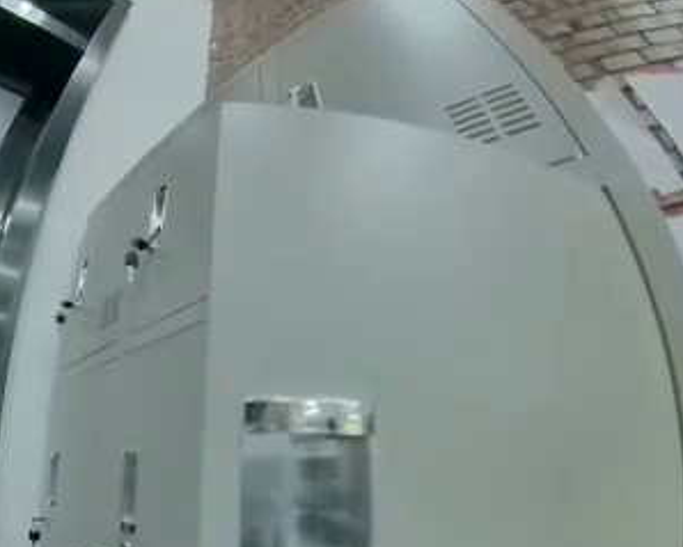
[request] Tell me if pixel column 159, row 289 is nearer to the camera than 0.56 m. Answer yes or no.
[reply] yes
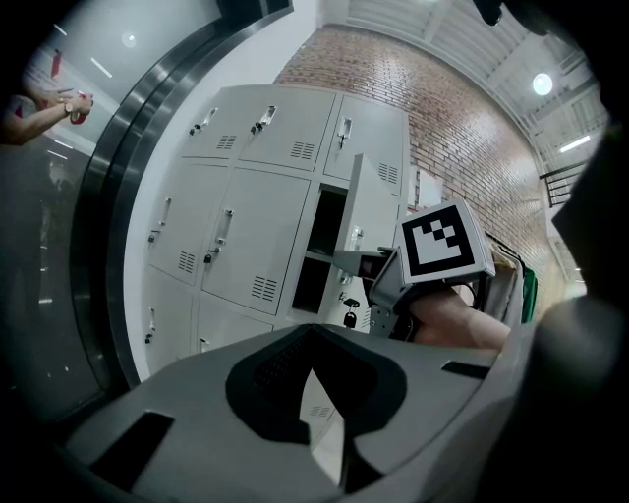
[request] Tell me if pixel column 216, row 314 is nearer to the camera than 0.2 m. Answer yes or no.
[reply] no
